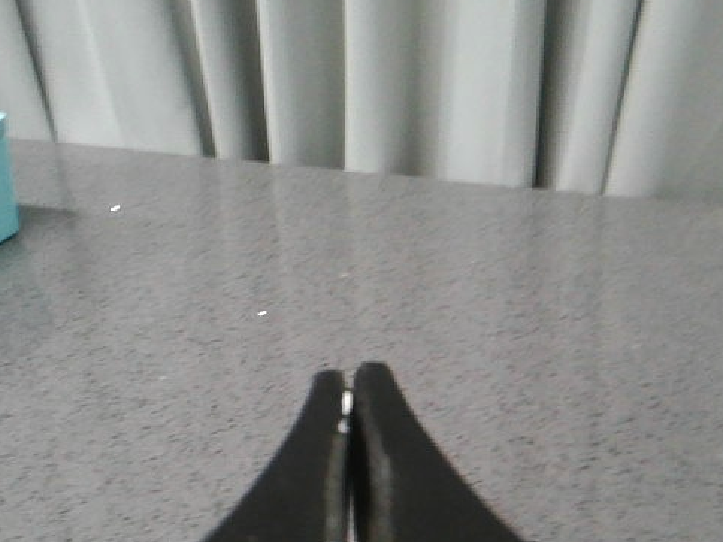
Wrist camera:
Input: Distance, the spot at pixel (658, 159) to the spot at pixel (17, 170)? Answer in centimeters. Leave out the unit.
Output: 61.6
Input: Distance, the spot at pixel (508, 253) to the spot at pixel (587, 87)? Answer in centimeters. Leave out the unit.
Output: 17.0
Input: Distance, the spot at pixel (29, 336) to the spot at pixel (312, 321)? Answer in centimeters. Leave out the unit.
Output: 18.8
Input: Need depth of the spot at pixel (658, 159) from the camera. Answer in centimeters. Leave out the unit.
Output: 63.2
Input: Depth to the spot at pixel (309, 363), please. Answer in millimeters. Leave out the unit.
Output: 452
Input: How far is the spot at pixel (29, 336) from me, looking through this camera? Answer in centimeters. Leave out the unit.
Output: 49.0
